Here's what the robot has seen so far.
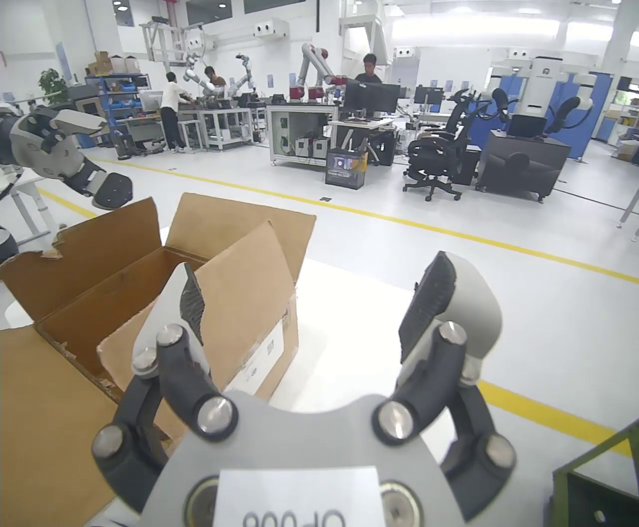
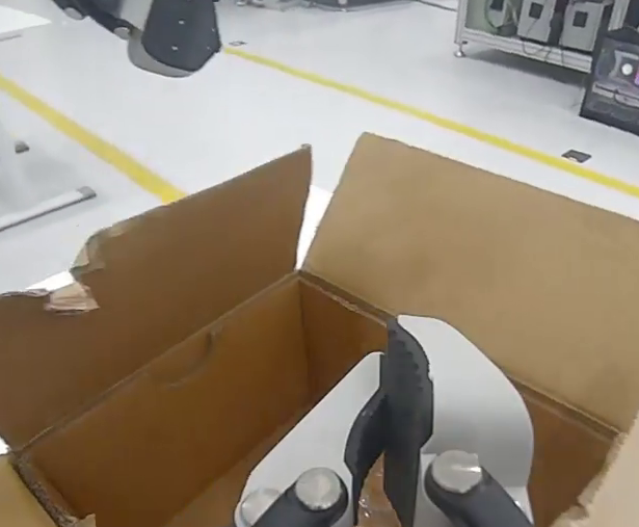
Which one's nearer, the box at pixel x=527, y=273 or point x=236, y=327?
the box at pixel x=527, y=273
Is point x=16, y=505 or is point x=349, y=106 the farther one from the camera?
point x=349, y=106
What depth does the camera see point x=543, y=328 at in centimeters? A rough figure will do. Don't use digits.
thirty centimetres
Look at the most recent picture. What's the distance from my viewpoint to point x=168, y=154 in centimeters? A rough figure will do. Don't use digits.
two hundred fifty-eight centimetres
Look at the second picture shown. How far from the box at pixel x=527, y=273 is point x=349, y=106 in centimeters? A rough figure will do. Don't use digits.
two hundred ninety-two centimetres
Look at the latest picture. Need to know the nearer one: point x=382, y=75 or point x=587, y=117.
point x=587, y=117
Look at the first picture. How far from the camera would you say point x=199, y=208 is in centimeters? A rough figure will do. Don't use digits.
forty-eight centimetres
